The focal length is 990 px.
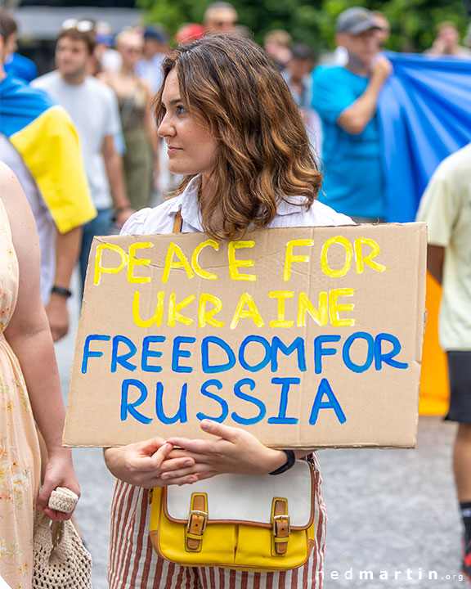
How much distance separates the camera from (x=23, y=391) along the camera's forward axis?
219 centimetres

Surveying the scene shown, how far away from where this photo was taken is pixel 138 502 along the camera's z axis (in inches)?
85.0

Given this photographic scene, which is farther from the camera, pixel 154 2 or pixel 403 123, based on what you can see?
pixel 154 2

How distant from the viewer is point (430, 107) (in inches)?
215

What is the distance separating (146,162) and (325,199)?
14.0ft

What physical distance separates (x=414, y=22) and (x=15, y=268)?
17261 mm

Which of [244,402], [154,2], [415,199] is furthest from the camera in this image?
[154,2]

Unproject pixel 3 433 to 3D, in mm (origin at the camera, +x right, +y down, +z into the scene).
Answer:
(-491, 295, 2090)

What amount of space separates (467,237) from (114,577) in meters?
2.06

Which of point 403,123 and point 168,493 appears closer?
point 168,493

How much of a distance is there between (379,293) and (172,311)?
43 centimetres

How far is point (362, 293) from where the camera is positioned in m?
2.01

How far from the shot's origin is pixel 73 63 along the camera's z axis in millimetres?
6113

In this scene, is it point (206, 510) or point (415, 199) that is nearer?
point (206, 510)

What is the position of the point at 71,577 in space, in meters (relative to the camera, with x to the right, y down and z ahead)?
(-0.38, 0.65, 2.27)

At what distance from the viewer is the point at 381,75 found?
5.55 meters

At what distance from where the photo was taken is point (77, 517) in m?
4.20

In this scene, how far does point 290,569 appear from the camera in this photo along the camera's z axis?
2.09 m

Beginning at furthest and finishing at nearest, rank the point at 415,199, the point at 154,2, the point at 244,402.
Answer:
the point at 154,2
the point at 415,199
the point at 244,402

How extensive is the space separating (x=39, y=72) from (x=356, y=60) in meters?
25.7

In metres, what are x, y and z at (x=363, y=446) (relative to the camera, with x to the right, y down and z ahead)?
(0.25, 0.30, 1.94)

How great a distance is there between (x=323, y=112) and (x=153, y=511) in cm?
393

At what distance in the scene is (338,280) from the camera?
79.8 inches
